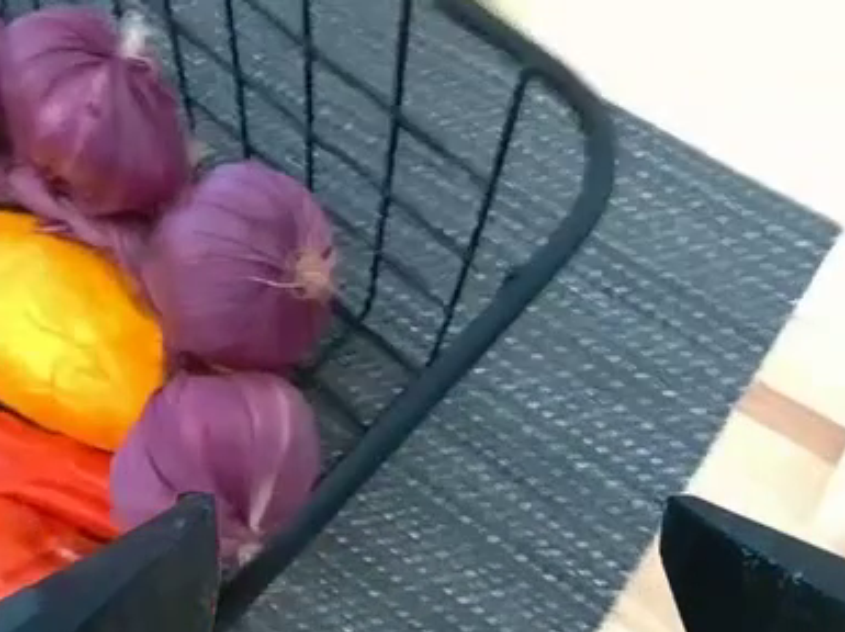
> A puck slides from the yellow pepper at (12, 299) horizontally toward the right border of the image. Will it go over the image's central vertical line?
Yes.
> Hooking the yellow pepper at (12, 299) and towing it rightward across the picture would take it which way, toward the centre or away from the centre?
Toward the centre.
